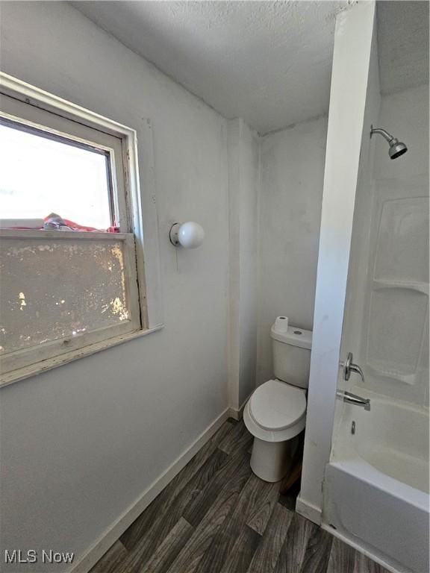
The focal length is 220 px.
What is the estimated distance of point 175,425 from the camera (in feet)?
4.50

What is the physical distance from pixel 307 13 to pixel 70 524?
7.15 feet

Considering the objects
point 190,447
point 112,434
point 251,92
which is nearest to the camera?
point 112,434

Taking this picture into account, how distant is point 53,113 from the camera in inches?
32.1

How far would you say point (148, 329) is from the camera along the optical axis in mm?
1143

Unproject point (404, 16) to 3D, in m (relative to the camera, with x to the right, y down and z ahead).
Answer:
(0.72, -1.02, 0.85)

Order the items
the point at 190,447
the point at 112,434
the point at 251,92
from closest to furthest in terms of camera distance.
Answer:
1. the point at 112,434
2. the point at 251,92
3. the point at 190,447

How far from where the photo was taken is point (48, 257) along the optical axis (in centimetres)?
82

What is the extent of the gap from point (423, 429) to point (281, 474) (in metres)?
0.89

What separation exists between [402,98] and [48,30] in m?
1.70

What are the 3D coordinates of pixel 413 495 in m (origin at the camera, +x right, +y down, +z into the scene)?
(0.80, 0.84, 0.91)

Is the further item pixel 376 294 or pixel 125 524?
pixel 376 294

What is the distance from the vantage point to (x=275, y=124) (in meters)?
1.59

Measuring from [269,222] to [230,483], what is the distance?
1.77 metres

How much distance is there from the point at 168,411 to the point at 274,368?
0.82 metres

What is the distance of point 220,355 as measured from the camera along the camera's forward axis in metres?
1.70

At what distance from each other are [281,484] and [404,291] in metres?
1.37

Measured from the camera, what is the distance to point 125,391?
1.08 meters

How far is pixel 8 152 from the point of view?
0.74m

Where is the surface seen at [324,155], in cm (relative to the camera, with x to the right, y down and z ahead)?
(74, -89, 153)

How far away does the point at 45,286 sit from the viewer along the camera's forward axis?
821 mm

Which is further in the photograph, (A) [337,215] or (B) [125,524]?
(B) [125,524]
